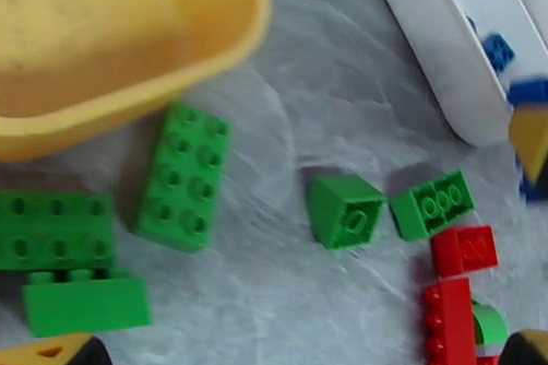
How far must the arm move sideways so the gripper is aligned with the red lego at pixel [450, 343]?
right by 8.2 centimetres

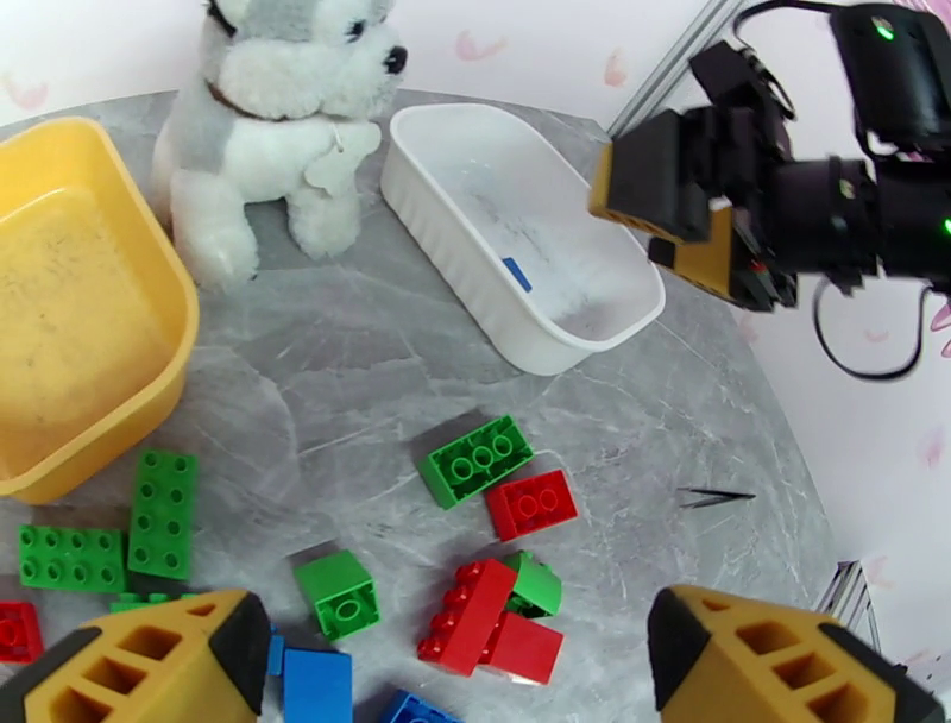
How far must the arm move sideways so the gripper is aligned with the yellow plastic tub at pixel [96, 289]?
left by 23.1 centimetres

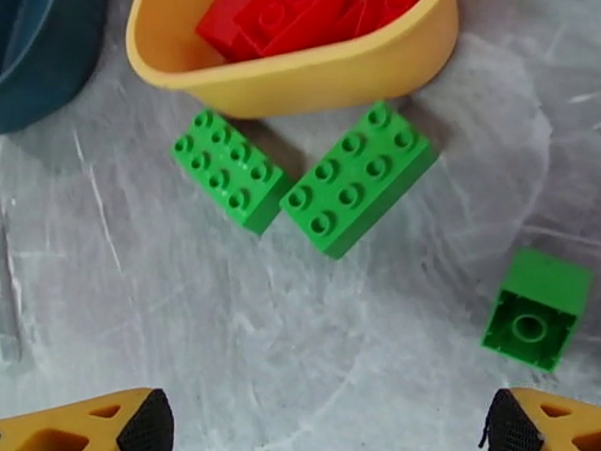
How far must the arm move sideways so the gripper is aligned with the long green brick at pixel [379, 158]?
right by 2.0 centimetres

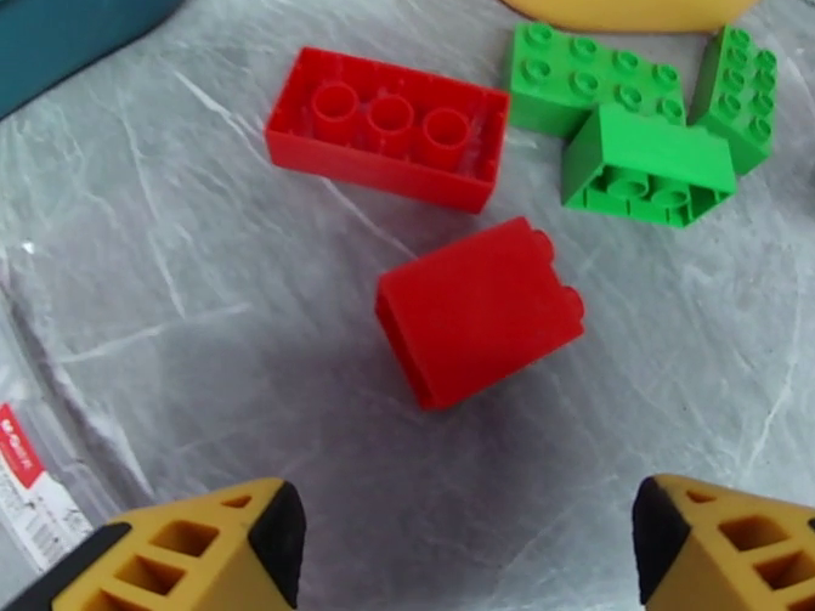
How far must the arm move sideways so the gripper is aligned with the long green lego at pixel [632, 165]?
right by 4.2 centimetres

